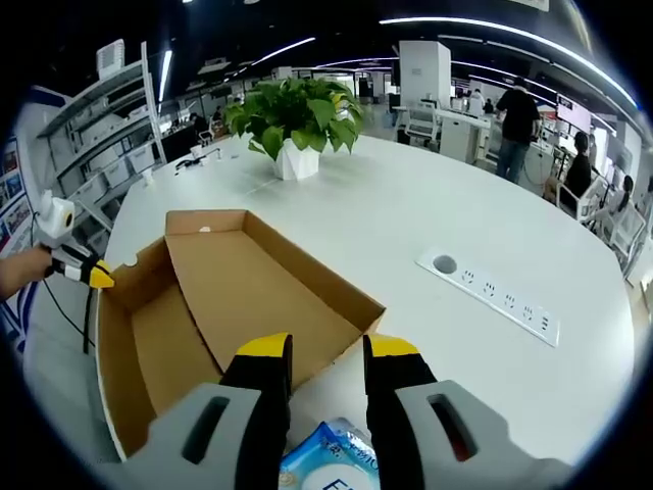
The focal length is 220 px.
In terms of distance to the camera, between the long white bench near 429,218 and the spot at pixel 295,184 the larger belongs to the spot at pixel 295,184.
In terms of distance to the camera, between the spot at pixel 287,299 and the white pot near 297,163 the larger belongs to the white pot near 297,163.
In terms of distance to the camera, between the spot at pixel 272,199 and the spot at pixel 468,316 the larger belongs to the spot at pixel 272,199.
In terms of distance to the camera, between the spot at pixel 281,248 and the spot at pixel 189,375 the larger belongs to the spot at pixel 281,248.
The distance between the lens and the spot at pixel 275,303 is 0.227 m.
